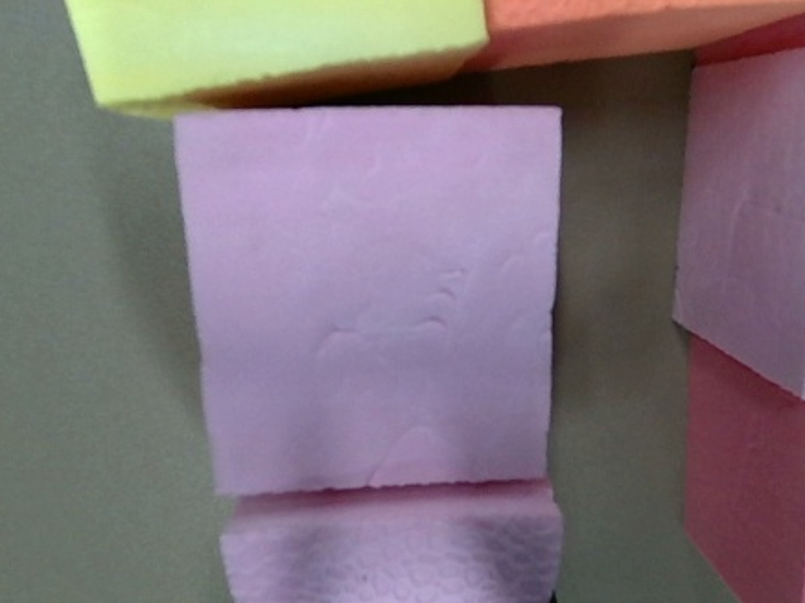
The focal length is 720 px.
the pink foam cube at (x=376, y=244), width
Give it in metres.
=> Looks like 0.057 meters.
